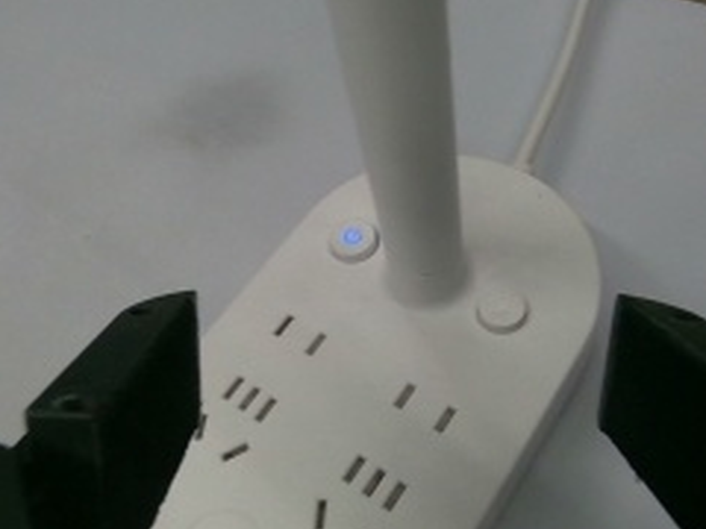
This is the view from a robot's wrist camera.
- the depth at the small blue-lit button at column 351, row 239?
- 20.2 centimeters
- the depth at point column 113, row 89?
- 31.9 centimeters
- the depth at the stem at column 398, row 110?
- 13.1 centimeters
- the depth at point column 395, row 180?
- 14.8 centimeters
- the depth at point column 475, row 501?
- 15.3 centimeters
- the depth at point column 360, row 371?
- 17.7 centimeters
